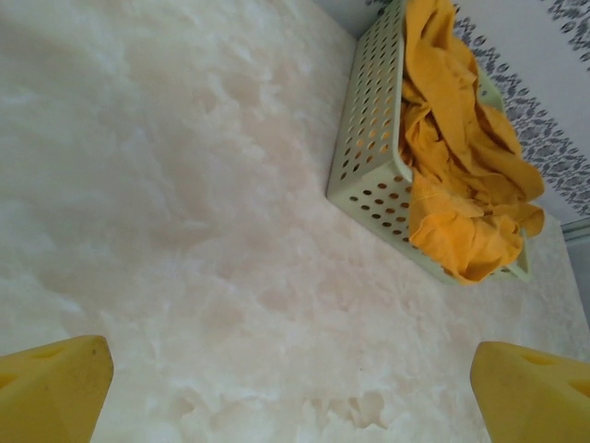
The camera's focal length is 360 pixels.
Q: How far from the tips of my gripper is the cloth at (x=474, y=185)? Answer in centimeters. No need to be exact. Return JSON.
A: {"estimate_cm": 37}
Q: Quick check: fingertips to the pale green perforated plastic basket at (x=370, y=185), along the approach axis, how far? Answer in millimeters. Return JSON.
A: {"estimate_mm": 204}
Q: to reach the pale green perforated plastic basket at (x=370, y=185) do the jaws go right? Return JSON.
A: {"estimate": true}
